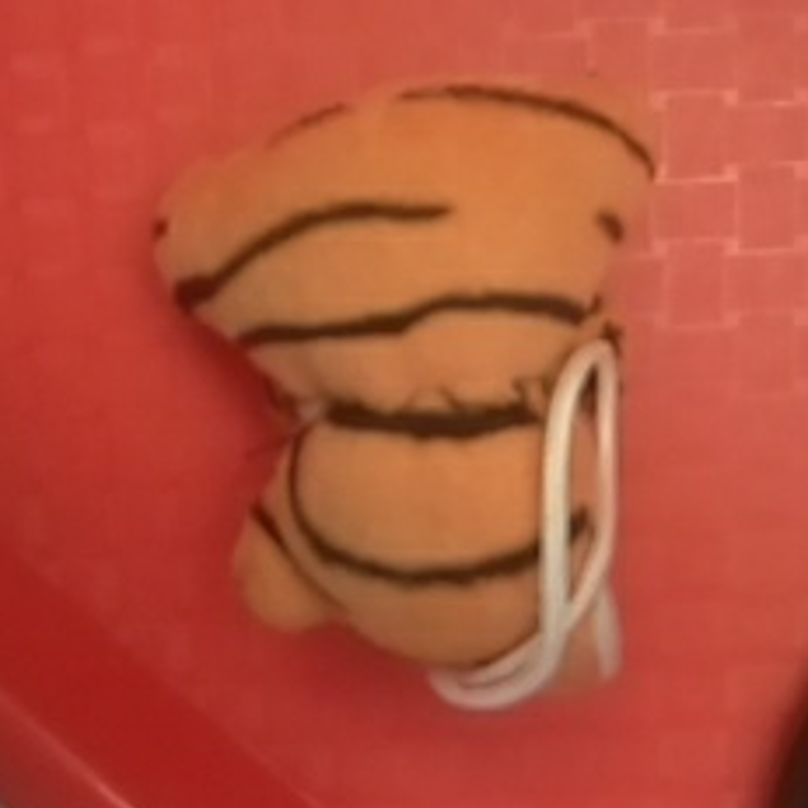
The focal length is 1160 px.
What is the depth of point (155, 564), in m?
0.14
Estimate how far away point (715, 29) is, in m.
0.13
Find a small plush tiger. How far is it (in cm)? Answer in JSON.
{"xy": [404, 257], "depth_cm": 10.1}
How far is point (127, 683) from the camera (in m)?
0.14
